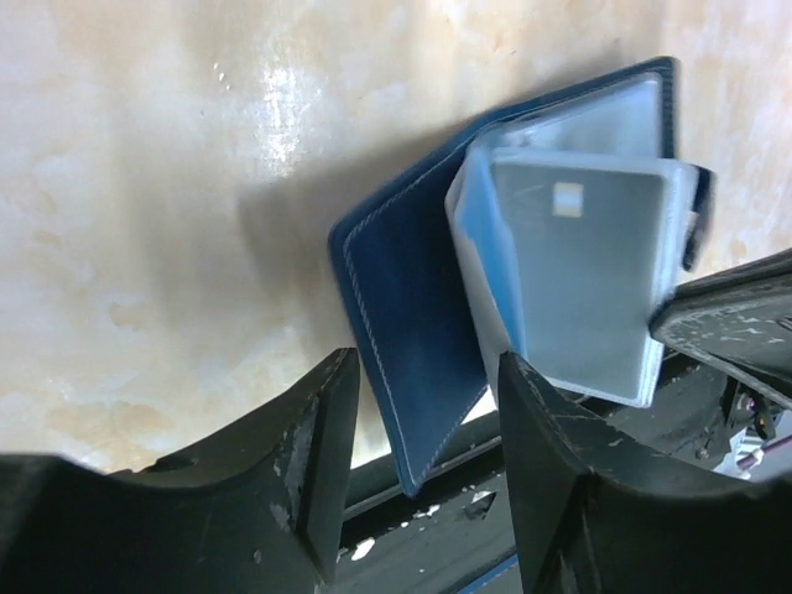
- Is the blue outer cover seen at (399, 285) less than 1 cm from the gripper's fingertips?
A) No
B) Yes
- A) No
